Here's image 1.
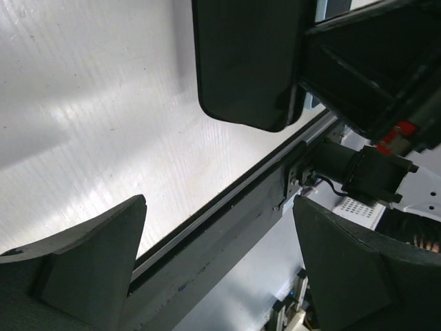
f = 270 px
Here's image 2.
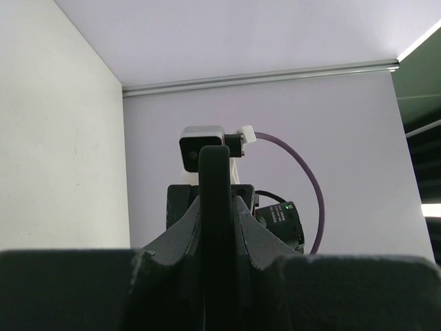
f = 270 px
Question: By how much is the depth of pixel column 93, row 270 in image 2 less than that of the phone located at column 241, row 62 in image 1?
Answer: 0.133 m

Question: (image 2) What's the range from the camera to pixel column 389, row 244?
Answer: 0.826 m

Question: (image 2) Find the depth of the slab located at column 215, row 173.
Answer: 0.103 m

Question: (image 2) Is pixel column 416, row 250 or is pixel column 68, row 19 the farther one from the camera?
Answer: pixel column 416, row 250

